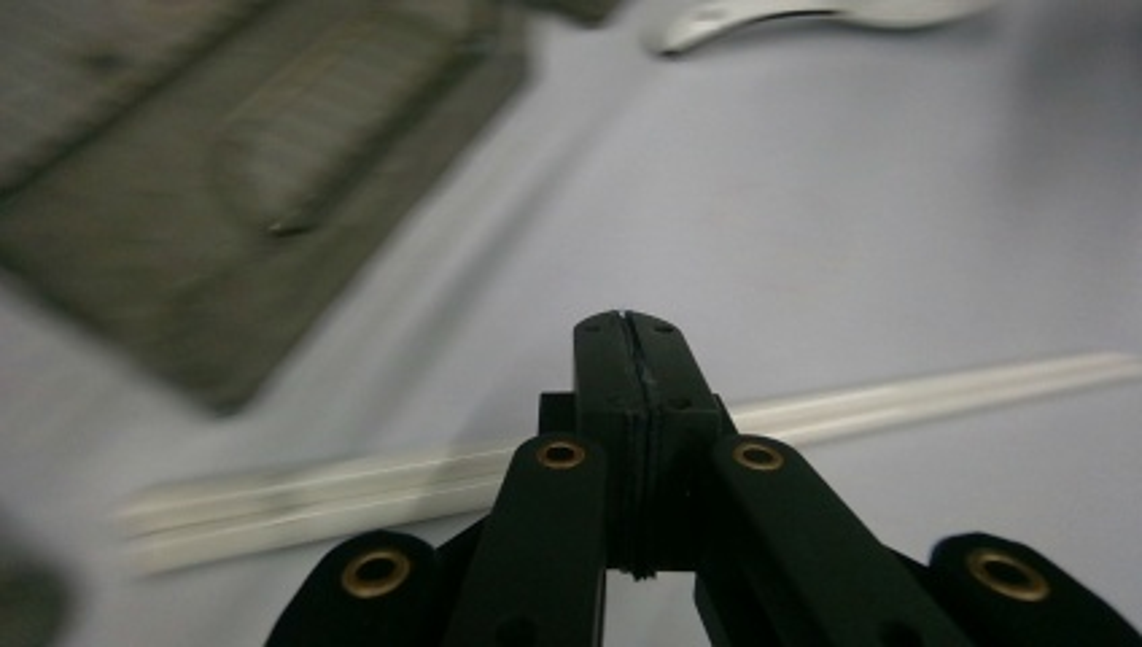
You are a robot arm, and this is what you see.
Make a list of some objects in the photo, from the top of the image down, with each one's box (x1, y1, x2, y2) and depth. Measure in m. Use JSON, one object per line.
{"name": "gray fabric pouch", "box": [0, 0, 525, 412], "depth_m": 0.099}
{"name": "white chopsticks", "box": [121, 353, 1142, 572], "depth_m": 0.130}

